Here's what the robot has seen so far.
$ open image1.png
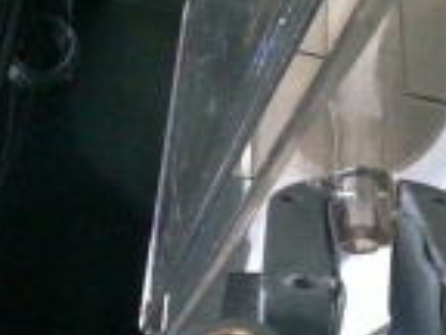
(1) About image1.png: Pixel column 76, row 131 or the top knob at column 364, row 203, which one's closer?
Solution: The top knob at column 364, row 203
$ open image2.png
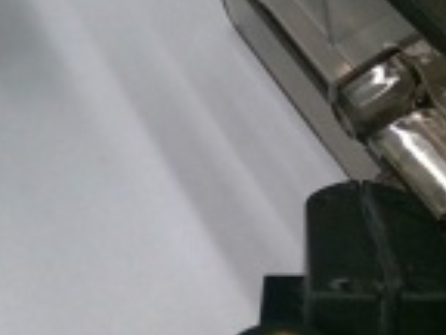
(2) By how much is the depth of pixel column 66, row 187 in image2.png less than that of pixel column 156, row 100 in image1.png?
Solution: 1.23 m
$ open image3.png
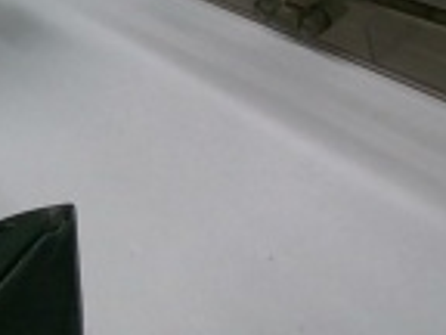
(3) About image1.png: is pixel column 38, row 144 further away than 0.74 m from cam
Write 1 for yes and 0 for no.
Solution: 1
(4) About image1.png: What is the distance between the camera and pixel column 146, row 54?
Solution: 1.48 m
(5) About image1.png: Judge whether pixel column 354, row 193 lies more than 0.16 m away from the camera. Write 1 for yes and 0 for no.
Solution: 0
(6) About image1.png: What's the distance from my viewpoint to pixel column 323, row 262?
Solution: 0.08 m
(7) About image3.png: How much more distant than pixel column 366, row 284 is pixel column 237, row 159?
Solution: 0.06 m
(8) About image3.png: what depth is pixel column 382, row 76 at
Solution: 0.25 m
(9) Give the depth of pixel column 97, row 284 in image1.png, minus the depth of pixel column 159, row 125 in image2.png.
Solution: 1.03 m
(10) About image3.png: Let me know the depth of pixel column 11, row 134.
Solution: 0.31 m
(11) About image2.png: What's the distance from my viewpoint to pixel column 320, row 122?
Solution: 0.18 m
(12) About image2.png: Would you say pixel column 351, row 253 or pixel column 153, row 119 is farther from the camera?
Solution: Pixel column 153, row 119
